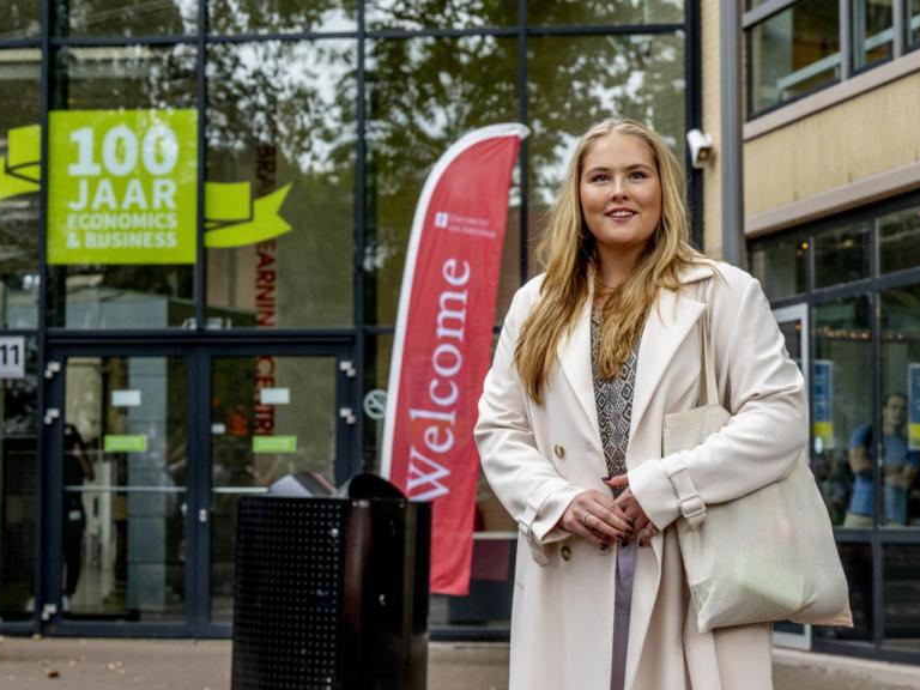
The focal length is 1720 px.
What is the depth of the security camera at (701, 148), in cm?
1420.3
